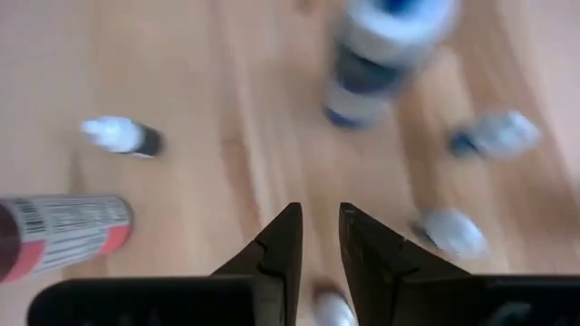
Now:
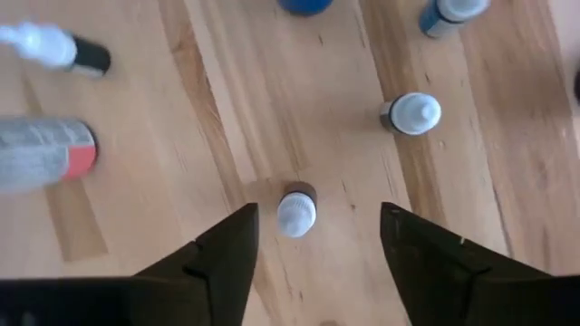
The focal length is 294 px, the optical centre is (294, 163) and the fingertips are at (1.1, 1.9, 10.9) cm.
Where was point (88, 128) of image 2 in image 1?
[125, 205]
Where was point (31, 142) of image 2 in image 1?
[79, 224]
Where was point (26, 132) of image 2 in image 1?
[76, 213]
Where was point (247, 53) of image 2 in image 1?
[292, 156]
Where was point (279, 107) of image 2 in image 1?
[316, 205]
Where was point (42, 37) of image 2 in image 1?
[118, 129]
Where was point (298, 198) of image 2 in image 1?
[333, 301]
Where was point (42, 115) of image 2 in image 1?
[84, 192]
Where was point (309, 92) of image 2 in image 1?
[343, 194]
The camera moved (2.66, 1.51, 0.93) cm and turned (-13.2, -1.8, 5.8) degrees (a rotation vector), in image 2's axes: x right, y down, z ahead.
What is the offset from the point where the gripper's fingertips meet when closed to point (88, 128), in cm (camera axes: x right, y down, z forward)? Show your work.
Match in image 1: (125, 205)
Lens distortion: small
Corrected for the turn = (125, 205) rotated by (13.2, 1.8, -5.8) degrees = (141, 153)
Shift in x = 141 - 88 = 53 px
Pixels from centre = 141 - 294 = -153 px
Depth = (focal length * move right - pixels from centre * move ahead) / shift = (294 * 2.66 - (-153) * 0.93) / 53 = (782.04 - (-142.29)) / 53 = 924.33 / 53 = 17.4 cm
Right of the camera ~ -12.4 cm
Down from the camera ~ -2.1 cm
From the fingertips = (right, down, depth) - fingertips = (-12.4, -2.1, 17.4) - (1.1, 1.9, 10.9) = (-13.5, -4.0, 6.5) cm
Is that point where the fingertips would close? no
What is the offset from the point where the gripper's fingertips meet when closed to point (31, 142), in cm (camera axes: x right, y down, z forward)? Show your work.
Match in image 1: (79, 224)
Lens distortion: small
Corrected for the turn = (79, 224) rotated by (13.2, 1.8, -5.8) degrees = (102, 175)
Shift in x = 102 - 31 = 71 px
Pixels from centre = 102 - 294 = -192 px
Depth = (focal length * move right - pixels from centre * move ahead) / shift = (294 * 2.66 - (-192) * 0.93) / 71 = (782.04 - (-178.56)) / 71 = 960.6 / 71 = 13.5 cm
Right of the camera ~ -12.3 cm
Down from the camera ~ -1.0 cm
From the fingertips = (right, down, depth) - fingertips = (-12.3, -1.0, 13.5) - (1.1, 1.9, 10.9) = (-13.4, -2.9, 2.6) cm
Is that point where the fingertips would close? no
